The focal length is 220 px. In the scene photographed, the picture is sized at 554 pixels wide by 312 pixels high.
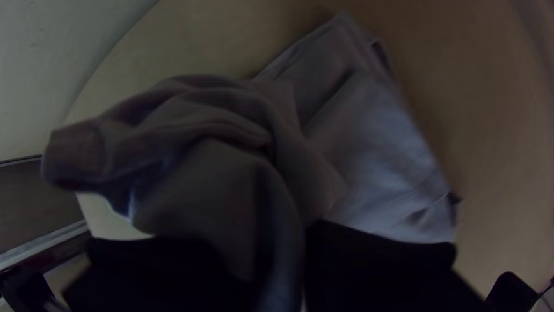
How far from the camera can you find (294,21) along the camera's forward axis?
19.8 centimetres

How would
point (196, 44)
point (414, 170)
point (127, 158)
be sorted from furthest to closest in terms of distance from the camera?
point (196, 44)
point (414, 170)
point (127, 158)

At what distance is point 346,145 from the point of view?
16.0 centimetres

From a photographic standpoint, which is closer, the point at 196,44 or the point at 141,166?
the point at 141,166

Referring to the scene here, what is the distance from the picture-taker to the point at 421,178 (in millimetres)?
156

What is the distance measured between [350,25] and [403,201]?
154 mm

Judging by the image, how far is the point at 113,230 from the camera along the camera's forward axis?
29.1cm

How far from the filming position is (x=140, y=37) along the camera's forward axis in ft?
0.752

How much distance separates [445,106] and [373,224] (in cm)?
13.8

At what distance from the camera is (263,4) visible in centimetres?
20.4

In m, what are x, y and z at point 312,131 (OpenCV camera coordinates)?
(0.026, -0.018, 0.160)

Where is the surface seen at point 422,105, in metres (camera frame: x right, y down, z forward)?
(0.140, -0.049, 0.176)

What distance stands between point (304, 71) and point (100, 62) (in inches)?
13.96

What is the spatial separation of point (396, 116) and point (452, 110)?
0.085 metres

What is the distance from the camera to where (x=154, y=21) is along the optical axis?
22.4 centimetres

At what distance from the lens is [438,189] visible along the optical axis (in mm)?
157

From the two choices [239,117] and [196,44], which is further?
[196,44]

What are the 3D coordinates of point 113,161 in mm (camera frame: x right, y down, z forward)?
(-68, 2, 74)

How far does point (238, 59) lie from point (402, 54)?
0.169 meters

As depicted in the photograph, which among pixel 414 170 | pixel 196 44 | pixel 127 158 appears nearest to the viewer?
pixel 127 158

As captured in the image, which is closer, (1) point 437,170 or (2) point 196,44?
(1) point 437,170

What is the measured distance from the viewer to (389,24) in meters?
0.175

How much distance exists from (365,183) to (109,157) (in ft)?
0.544
